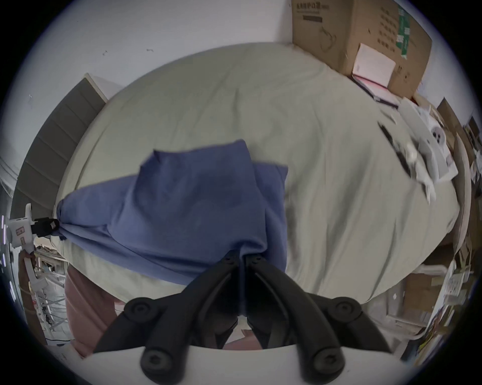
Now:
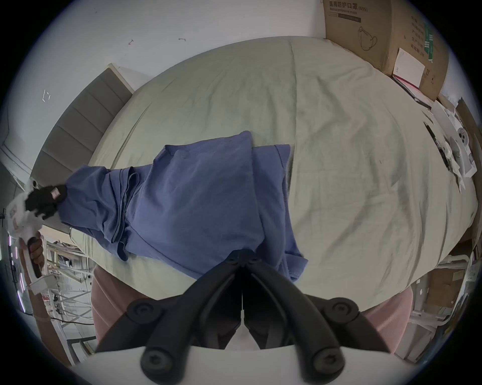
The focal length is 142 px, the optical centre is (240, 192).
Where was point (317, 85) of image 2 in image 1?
[233, 99]
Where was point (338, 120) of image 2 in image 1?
[231, 137]
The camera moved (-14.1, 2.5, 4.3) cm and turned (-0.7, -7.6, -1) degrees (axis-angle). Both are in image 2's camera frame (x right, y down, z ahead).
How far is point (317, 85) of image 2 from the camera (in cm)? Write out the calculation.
In image 1: (233, 99)
Lens distortion: too large to triangulate
Depth: about 21.6 cm
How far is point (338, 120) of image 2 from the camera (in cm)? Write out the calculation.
In image 1: (231, 137)
Lens distortion: too large to triangulate
Depth: about 17.5 cm
